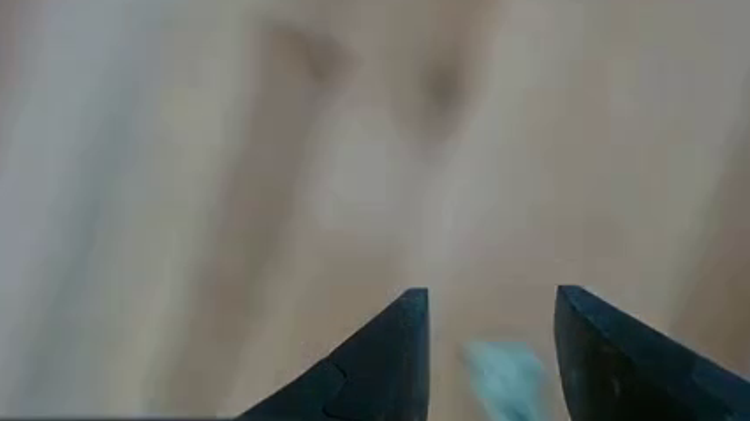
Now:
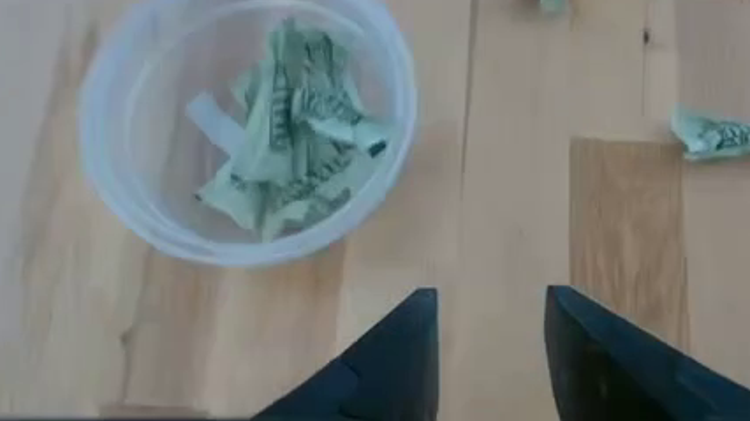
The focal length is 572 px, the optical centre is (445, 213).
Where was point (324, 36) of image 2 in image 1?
out of view
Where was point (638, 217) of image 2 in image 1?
out of view
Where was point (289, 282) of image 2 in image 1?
out of view
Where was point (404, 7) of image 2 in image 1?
out of view
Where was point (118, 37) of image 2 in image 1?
out of view
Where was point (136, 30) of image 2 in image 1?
out of view
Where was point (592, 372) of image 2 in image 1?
on the gripper
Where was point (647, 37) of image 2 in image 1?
out of view
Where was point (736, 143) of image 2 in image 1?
out of view
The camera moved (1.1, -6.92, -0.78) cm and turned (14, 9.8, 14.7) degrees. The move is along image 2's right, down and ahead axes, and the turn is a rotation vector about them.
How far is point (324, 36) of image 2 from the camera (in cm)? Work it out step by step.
Match in image 1: out of view, so can't triangulate
Depth by eye: about 20.5 cm
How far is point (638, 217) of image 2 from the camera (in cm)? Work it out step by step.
Match in image 1: out of view, so can't triangulate
Depth by eye: about 22.8 cm
